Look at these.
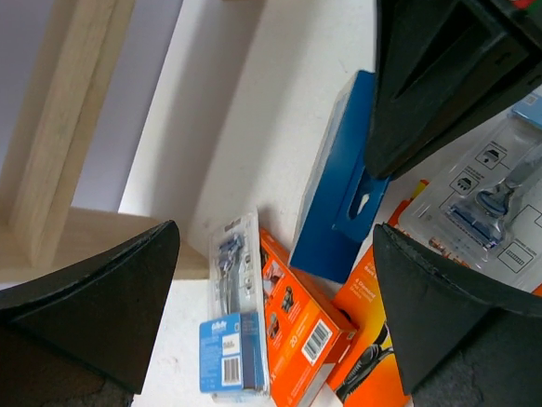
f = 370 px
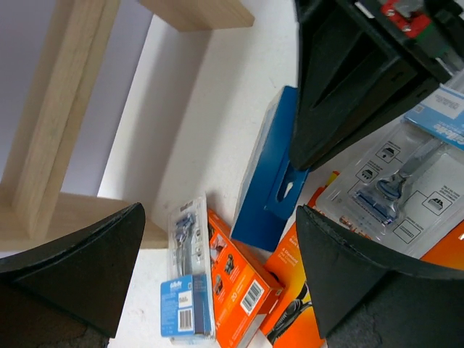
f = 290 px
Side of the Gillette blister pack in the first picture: right.
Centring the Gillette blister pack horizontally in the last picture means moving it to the left.
